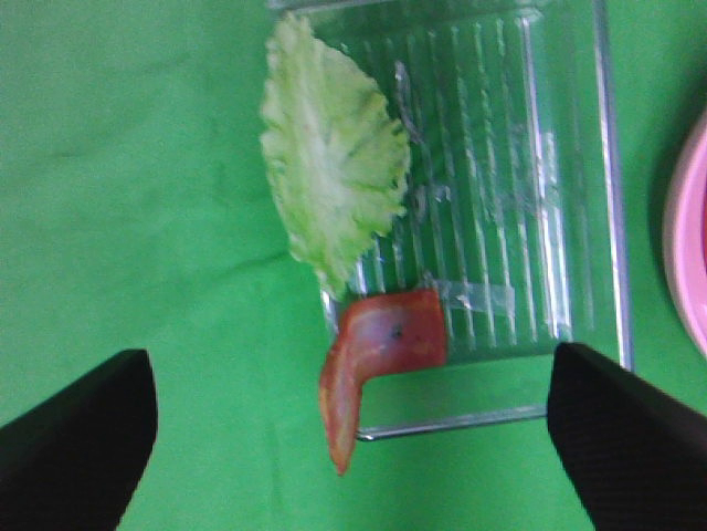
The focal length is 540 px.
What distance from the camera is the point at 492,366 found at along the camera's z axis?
0.981 ft

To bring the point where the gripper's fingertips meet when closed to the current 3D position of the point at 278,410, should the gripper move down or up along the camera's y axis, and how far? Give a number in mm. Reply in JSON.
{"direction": "down", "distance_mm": 62}

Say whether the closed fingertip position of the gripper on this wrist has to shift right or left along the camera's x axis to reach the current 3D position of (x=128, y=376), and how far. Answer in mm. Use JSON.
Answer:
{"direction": "left", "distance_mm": 43}

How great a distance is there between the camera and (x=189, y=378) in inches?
11.72

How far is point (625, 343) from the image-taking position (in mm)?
298

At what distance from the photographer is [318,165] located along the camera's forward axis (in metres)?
0.247

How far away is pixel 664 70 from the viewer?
0.890ft

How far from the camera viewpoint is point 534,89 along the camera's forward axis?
0.891ft

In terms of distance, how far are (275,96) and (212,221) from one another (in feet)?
0.323

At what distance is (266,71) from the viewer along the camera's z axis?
269mm

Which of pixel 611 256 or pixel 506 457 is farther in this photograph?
pixel 506 457

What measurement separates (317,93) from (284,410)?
171 mm

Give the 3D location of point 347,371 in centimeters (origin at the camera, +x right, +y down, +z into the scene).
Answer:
(-0.2, 6.0, 25.3)

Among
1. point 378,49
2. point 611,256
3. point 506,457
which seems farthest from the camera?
point 506,457

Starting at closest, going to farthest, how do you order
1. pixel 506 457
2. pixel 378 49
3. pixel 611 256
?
pixel 378 49
pixel 611 256
pixel 506 457

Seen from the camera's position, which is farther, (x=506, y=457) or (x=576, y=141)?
(x=506, y=457)

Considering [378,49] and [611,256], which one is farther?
[611,256]

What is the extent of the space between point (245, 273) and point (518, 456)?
0.184 meters

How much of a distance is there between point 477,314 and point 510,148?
88 millimetres

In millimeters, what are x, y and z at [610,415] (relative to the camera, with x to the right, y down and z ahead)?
(46, 31, 97)

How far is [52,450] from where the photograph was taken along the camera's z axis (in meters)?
0.082

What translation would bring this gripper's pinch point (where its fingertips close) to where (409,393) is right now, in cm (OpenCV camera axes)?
(3.2, 5.2, 18.1)

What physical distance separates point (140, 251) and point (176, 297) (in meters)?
0.030

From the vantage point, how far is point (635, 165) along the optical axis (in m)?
0.280

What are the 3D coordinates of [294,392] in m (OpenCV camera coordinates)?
(-0.031, 0.083, 0.300)

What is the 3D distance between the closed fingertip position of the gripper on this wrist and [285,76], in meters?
0.137

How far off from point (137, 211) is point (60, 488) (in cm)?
21.4
